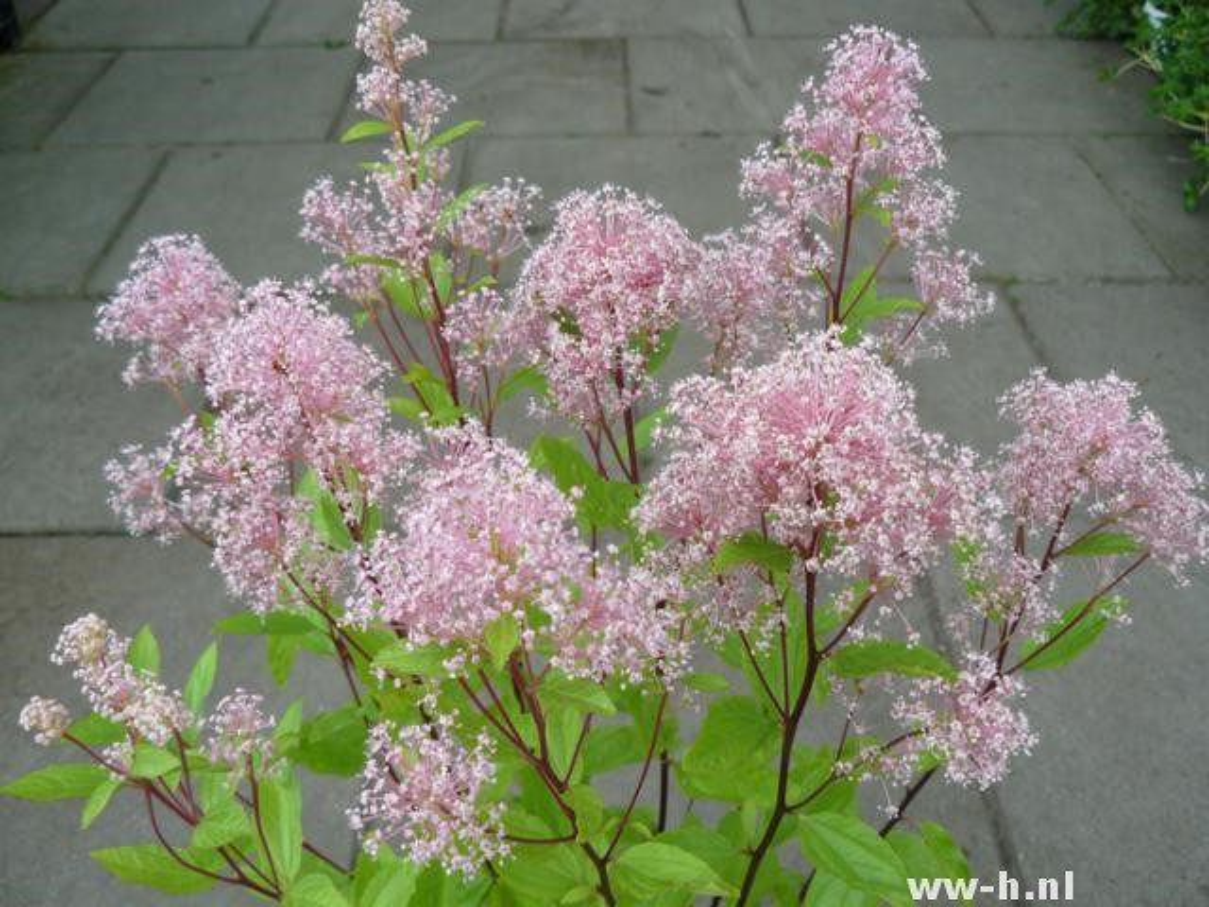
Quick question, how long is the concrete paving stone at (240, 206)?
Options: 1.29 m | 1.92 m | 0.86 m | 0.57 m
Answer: 0.57 m
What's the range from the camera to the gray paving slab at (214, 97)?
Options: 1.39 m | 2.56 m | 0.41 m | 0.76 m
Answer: 2.56 m
